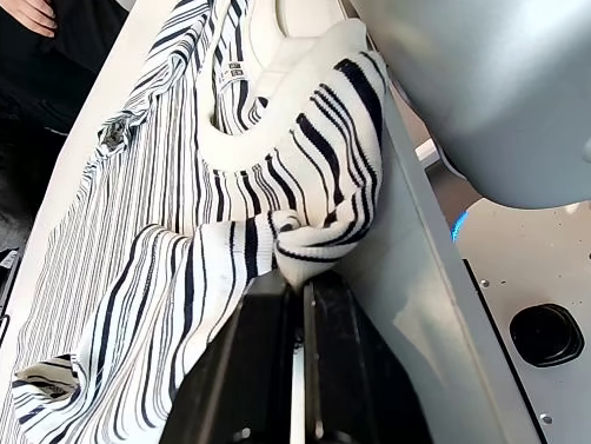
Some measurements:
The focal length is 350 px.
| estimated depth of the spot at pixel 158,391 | 0.11 m. |
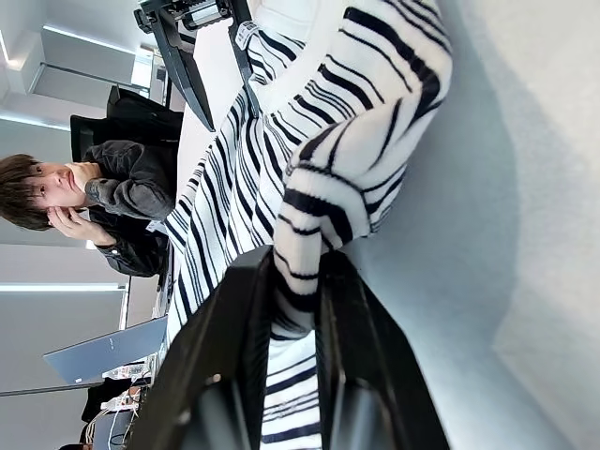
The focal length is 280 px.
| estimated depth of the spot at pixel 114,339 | 0.67 m. |
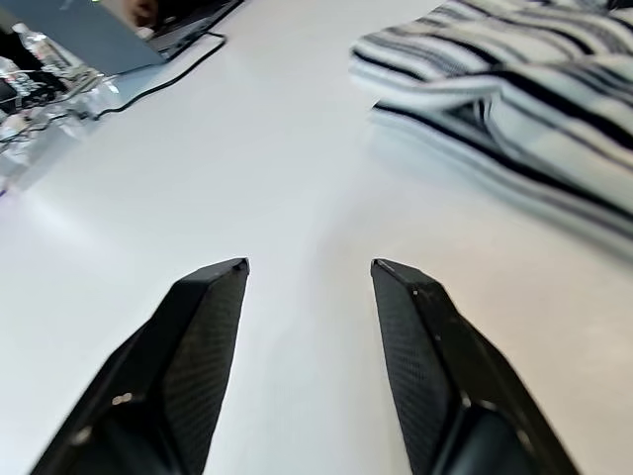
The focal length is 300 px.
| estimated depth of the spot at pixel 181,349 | 0.06 m. |
